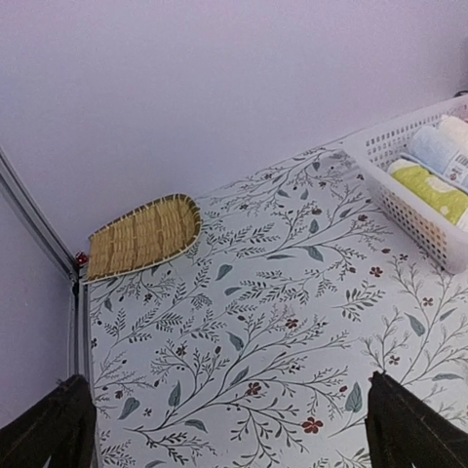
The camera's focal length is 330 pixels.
[request] For alignment with the white label, how should the TCP move across and up or down in its own frame? A rough figure will do. Write numbers in words.
[reply] right: two hundred eighty-five millimetres / up: sixteen millimetres
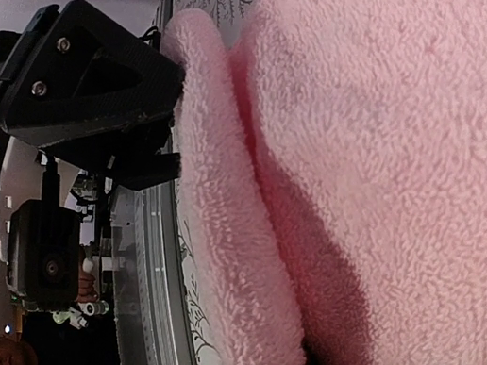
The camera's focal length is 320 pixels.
[request] For alignment with the pink towel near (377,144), how should the TCP move across and up or down in its own frame? A rough figure will do. Write numbers in words.
[reply] right: twenty-five millimetres / up: sixty-two millimetres
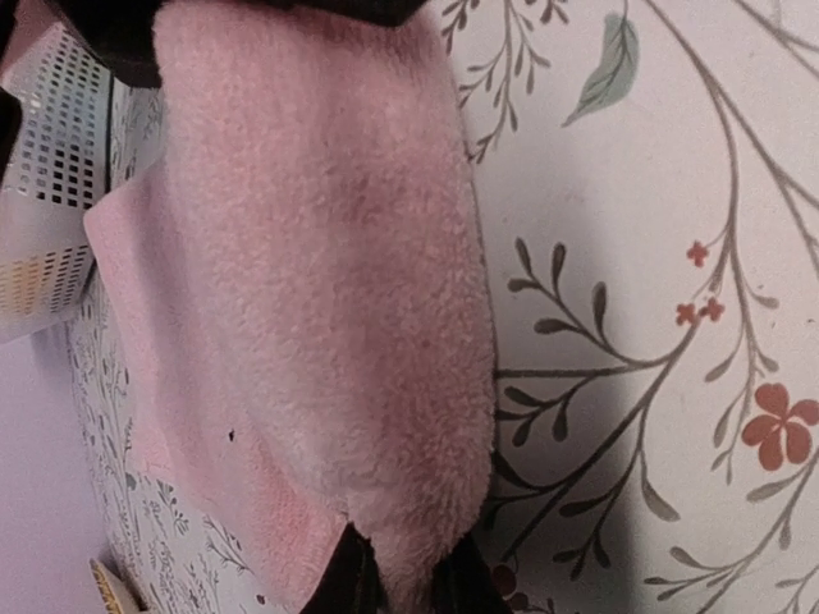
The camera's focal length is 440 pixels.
[request] For alignment with the pink towel near (291,269), how should the TCP move across and up or down in its own frame? A rough figure will do. Write numbers in words.
[reply] left: twenty-one millimetres / up: fifty-nine millimetres
